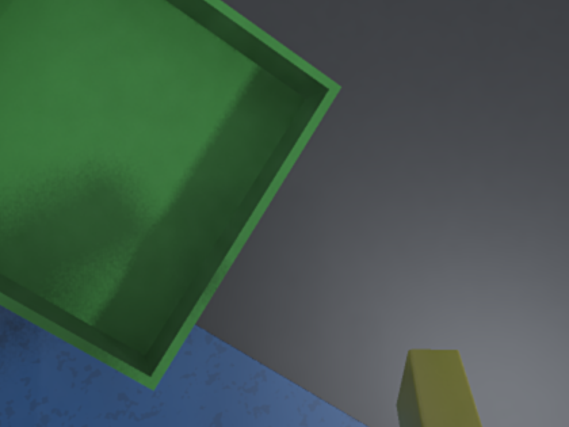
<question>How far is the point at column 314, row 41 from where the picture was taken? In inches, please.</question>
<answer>8.1 inches</answer>
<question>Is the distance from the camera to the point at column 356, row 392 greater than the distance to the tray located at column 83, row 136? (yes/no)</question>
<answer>yes</answer>
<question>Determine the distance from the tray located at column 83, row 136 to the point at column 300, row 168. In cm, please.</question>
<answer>6.4 centimetres</answer>
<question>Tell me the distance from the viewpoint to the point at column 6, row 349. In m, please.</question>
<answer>0.185 metres</answer>
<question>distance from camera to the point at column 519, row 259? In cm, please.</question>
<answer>22.7 centimetres</answer>
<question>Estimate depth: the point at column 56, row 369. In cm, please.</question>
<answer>18.9 centimetres</answer>
